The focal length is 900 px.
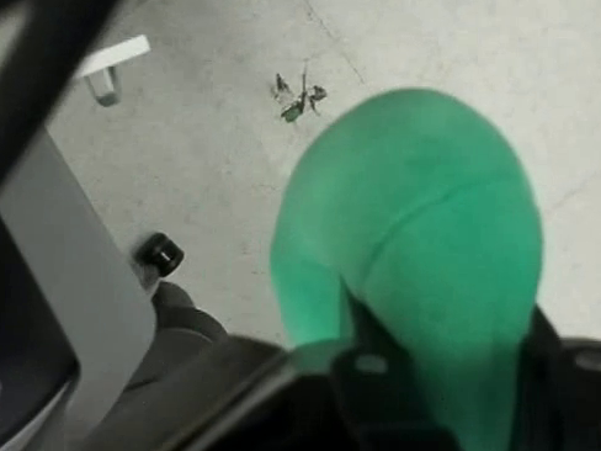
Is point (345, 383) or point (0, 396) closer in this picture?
point (345, 383)

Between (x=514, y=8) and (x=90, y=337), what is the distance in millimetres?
895

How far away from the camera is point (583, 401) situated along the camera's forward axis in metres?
0.12

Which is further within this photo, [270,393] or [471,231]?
[471,231]

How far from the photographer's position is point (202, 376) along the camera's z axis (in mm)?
122

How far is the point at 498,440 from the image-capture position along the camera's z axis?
0.14 meters

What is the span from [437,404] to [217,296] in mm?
1226

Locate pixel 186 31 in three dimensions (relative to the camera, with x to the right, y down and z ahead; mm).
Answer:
(-158, -267, 1244)

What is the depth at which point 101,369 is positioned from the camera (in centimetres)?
64.2

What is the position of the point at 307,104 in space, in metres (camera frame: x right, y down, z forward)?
(0.009, -0.173, 1.291)

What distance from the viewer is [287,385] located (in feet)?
0.39

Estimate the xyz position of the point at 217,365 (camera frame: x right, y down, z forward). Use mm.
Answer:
(-12, 19, 124)

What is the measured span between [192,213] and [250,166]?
10.8 cm

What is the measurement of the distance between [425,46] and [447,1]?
0.07 m

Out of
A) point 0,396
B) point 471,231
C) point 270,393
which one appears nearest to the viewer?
point 270,393

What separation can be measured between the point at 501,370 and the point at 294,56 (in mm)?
1163

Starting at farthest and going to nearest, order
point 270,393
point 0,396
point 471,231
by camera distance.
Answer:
1. point 0,396
2. point 471,231
3. point 270,393

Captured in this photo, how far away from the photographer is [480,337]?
0.453 ft

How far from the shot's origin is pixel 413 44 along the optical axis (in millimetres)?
1291

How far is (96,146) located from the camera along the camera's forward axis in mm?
1266

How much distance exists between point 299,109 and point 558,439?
1.19m

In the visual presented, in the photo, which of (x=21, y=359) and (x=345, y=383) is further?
(x=21, y=359)

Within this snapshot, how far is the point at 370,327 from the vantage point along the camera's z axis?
14.1 centimetres
